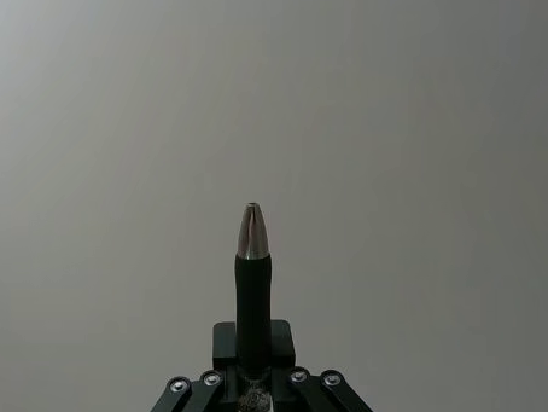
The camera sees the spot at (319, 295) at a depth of 36.5 cm.
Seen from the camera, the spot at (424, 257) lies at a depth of 32.1 cm.
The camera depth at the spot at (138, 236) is 40.9 cm.
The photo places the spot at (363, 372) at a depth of 37.6 cm.
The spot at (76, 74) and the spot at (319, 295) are 26.7 cm apart.
